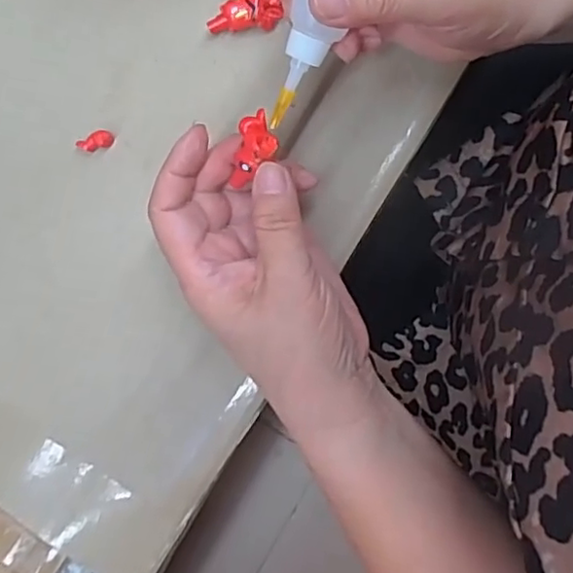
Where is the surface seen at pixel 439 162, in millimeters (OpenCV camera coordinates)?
(107, -88, 411)

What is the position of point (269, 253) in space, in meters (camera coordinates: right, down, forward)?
(-0.006, -0.016, 0.247)

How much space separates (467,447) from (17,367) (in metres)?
0.281

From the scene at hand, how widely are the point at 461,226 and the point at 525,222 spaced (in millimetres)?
95

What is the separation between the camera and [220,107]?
306 mm

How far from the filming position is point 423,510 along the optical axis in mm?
282

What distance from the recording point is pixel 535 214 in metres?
0.238

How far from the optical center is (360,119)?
305 millimetres

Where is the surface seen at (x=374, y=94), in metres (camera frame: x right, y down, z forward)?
(0.046, -0.102, 0.302)

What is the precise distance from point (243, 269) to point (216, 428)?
9.1 cm

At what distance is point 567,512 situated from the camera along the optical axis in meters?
0.206

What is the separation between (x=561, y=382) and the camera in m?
0.212

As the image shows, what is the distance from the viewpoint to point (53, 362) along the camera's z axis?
1.019ft

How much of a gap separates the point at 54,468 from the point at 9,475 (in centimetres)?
2.3

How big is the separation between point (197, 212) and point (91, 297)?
0.253 feet

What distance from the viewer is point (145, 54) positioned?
0.309m

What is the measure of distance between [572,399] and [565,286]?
0.118 feet

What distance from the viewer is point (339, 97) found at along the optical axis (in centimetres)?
30.2
